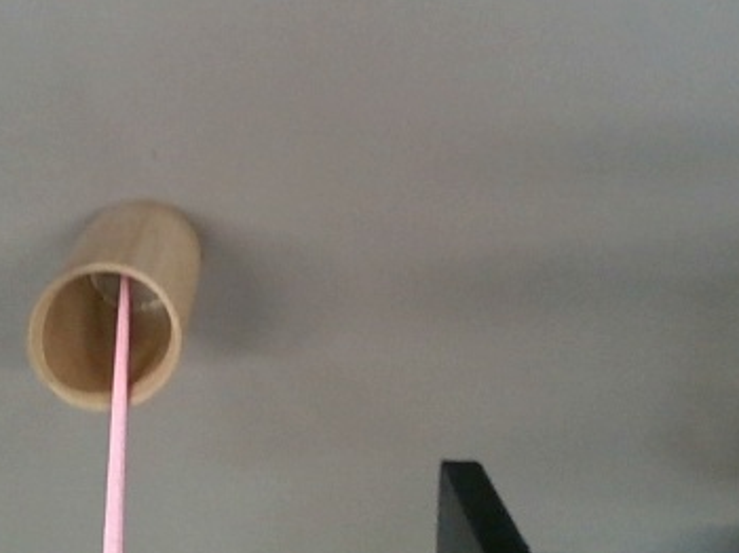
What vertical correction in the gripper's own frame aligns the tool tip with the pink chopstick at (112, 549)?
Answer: down by 0.132 metres
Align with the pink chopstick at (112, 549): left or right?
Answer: left
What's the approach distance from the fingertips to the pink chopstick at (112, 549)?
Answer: around 0.196 metres
